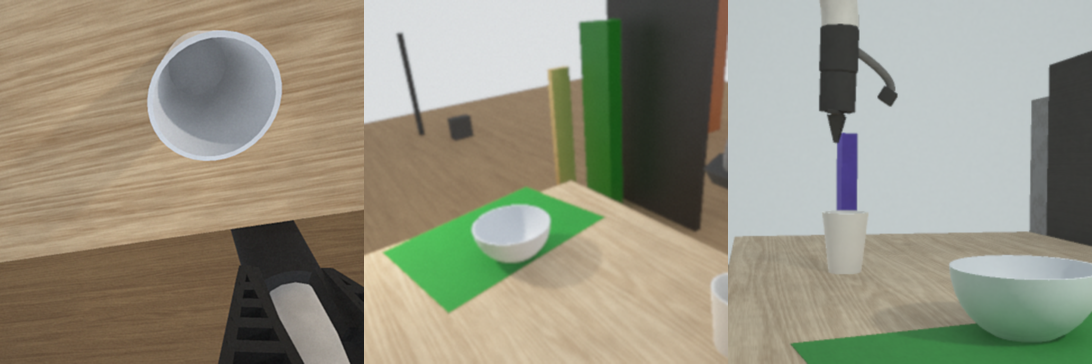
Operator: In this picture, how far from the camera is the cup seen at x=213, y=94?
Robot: ~26 centimeters.
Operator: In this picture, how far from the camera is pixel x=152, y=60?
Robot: ~25 centimeters.
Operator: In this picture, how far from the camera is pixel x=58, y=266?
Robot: ~123 centimeters.
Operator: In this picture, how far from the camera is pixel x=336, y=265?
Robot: ~129 centimeters.
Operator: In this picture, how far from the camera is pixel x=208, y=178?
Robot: ~32 centimeters.
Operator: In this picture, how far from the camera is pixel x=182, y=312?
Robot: ~142 centimeters.
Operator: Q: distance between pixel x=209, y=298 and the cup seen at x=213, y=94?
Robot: ~126 centimeters.
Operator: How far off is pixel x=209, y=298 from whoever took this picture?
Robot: ~138 centimeters.
